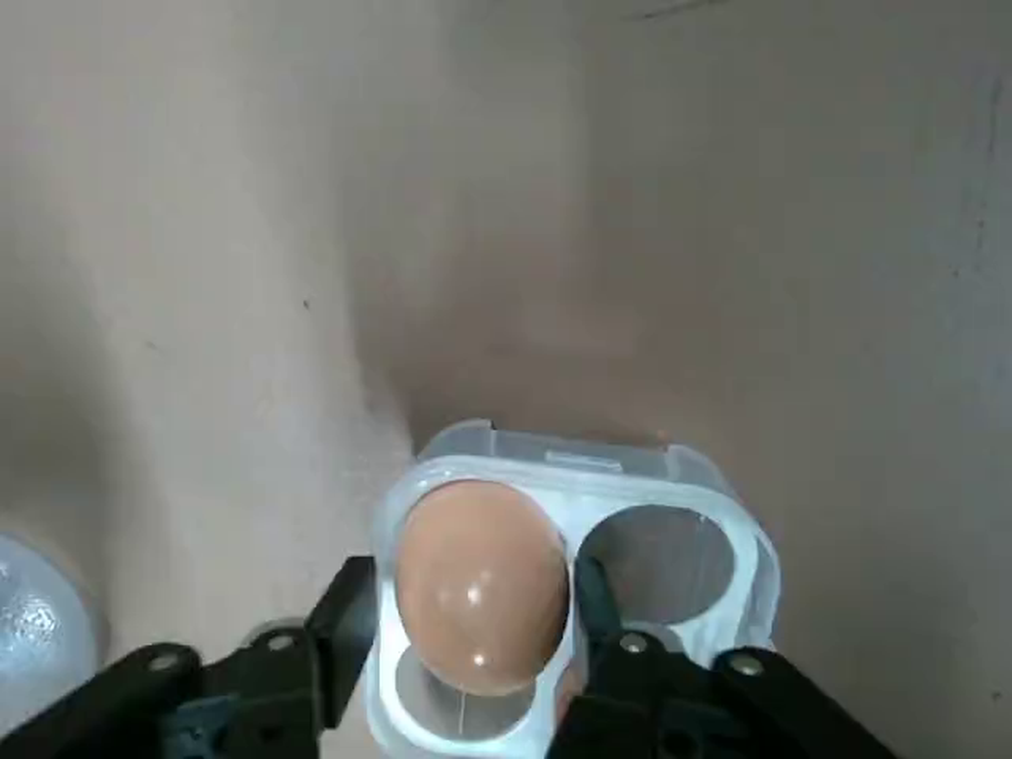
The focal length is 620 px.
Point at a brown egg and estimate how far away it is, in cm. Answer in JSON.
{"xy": [479, 582], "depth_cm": 13.4}
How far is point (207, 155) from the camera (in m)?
0.169
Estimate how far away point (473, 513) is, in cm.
14.1
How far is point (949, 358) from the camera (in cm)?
16.6
